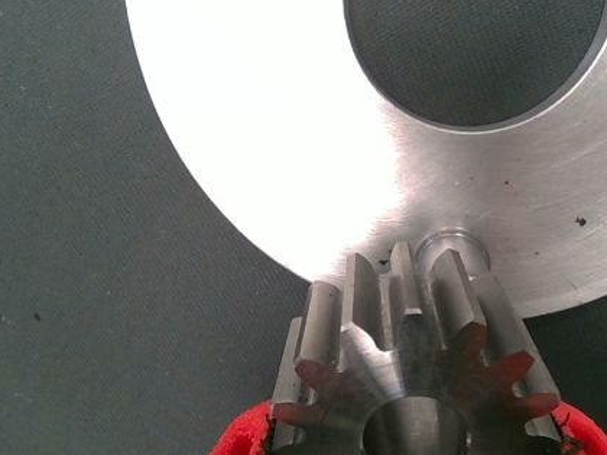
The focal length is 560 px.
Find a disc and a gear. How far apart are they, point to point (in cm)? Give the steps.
Disc: at (581, 192), depth ~ 11.9 cm
Gear: at (415, 396), depth ~ 7.7 cm
Difference across the image ~ 5.3 cm
Depth difference = 11.9 - 7.7 = 4.2 cm
Straight-line distance = sqrt(difference across the image**2 + depth difference**2) = sqrt(5.3**2 + 4.2**2) = 6.8 cm
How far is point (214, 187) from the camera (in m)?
0.129
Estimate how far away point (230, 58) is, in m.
0.117
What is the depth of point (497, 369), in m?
0.075
